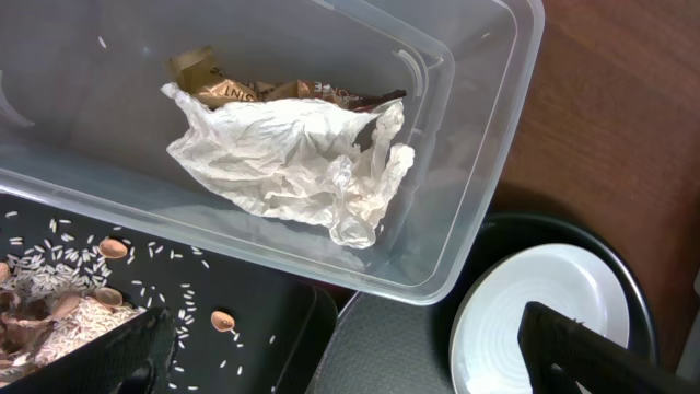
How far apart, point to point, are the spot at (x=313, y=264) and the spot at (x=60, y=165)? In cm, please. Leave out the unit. 18.5
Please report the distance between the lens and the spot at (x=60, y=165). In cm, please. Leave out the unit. 23.1
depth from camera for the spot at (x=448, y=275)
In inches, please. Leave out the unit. 7.6
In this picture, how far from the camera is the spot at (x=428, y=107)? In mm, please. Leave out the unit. 289
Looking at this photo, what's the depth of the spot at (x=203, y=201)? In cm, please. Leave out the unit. 25.1
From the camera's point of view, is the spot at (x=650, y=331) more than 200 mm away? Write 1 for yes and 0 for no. 1
